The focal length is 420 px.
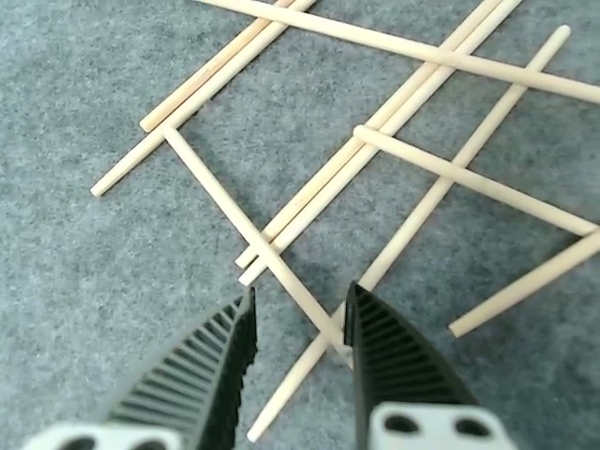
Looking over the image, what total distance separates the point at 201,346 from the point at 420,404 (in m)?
0.050

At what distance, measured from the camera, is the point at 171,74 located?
0.188 metres

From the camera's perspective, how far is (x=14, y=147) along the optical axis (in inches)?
7.50

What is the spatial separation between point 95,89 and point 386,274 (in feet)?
0.497

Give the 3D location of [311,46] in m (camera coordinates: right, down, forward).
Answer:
(0.006, -0.077, 0.183)

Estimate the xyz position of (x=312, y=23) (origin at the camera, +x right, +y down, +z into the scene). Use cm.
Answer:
(0.6, -8.6, 18.1)

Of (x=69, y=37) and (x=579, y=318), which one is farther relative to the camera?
(x=69, y=37)

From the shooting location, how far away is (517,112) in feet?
0.540

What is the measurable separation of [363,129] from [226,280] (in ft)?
0.264

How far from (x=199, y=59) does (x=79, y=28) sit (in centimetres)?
6.4

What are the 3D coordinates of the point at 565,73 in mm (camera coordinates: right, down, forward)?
(105, -60, 166)

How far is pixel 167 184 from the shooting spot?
0.177 meters

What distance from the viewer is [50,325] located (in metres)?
0.170

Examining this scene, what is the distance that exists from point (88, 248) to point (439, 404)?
0.487 feet

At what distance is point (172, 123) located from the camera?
179 millimetres

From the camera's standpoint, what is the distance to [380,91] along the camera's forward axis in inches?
6.85

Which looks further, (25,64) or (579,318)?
(25,64)

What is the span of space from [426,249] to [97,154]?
0.143 metres

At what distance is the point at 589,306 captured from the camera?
14.6cm

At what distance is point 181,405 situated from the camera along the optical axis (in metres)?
0.081
